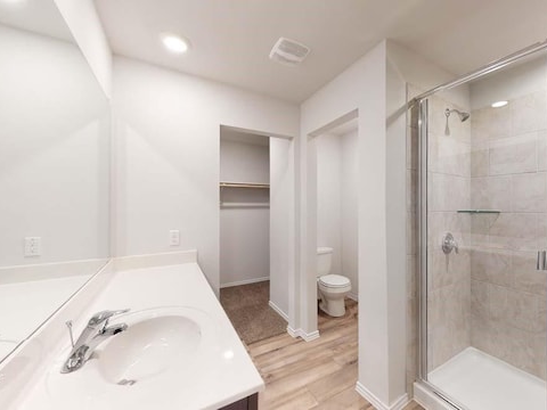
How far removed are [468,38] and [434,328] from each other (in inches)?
77.7

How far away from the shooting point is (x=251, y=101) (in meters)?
2.17

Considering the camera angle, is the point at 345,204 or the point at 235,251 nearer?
the point at 345,204

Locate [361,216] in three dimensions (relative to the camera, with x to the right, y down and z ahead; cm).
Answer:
(65, 9, 159)

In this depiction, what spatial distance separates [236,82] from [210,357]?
199cm

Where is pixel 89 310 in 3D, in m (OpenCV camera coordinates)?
(-0.81, 0.48, 1.20)

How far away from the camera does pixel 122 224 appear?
182 centimetres

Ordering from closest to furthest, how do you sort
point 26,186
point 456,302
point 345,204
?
point 26,186 < point 456,302 < point 345,204

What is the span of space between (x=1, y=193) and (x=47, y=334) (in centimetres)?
46

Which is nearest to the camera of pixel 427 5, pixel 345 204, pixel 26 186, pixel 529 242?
pixel 26 186

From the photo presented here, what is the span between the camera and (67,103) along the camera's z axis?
1153mm

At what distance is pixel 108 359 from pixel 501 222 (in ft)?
7.99

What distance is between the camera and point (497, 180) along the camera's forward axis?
1.55 m

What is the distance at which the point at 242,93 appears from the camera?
214 cm

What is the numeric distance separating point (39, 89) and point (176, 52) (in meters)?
1.02

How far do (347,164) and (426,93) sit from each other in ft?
6.06

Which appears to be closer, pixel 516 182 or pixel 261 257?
pixel 516 182

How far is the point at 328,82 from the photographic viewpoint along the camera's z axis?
193cm

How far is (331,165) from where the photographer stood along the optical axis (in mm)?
3355

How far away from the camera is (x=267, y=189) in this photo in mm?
4171

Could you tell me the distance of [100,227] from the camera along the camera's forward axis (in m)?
1.56

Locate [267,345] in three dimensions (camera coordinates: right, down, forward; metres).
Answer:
(-0.02, 1.32, 2.22)
